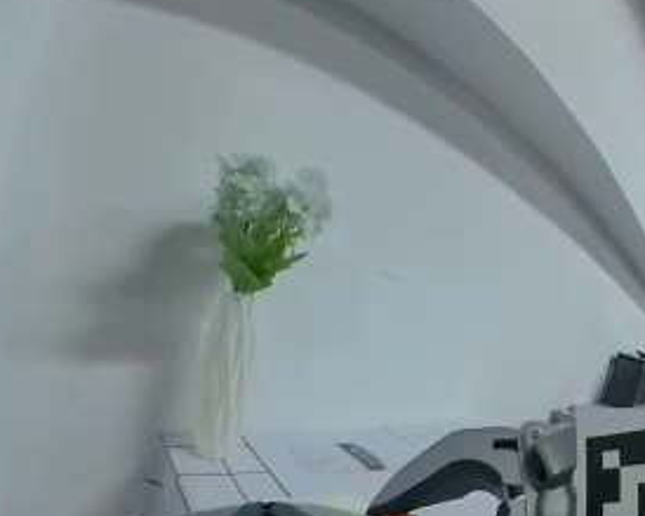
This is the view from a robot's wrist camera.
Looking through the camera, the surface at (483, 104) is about 30.3 inches away.
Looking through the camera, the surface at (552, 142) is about 33.0 inches away.
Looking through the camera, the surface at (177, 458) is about 13.6 inches away.
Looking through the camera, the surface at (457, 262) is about 28.6 inches away.
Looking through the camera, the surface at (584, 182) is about 38.3 inches away.
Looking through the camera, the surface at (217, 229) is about 14.5 inches away.
